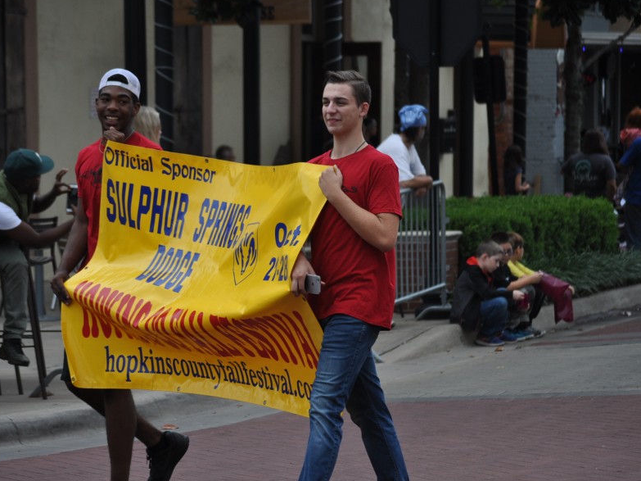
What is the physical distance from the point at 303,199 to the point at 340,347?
0.75 m

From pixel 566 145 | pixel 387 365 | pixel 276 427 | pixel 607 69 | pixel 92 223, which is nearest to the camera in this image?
pixel 92 223

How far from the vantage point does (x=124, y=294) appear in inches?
486

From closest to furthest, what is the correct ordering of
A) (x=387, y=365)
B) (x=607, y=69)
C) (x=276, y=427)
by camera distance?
(x=276, y=427) < (x=387, y=365) < (x=607, y=69)

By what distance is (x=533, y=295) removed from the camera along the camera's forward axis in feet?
79.2

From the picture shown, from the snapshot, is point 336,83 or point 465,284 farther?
point 465,284

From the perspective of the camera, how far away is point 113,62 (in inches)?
1262

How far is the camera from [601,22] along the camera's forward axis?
64.0 meters

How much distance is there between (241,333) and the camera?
1149cm

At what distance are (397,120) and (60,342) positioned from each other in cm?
908

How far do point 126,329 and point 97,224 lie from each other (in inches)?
22.0

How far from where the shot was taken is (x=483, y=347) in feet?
76.5

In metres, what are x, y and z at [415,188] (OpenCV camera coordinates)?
(0.81, -0.45, 23.62)

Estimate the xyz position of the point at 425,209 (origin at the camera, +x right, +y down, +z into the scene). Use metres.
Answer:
(0.92, -0.27, 24.31)

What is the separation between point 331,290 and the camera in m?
10.7

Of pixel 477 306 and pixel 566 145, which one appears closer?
pixel 477 306

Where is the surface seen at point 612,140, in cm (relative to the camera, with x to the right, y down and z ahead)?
(716, -245, 6781)

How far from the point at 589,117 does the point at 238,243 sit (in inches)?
2114

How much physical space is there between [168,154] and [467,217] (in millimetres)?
13461

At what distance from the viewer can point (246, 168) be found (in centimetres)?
1191

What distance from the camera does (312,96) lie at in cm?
4028

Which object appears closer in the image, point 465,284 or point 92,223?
point 92,223

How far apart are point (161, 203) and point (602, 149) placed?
20.1 m
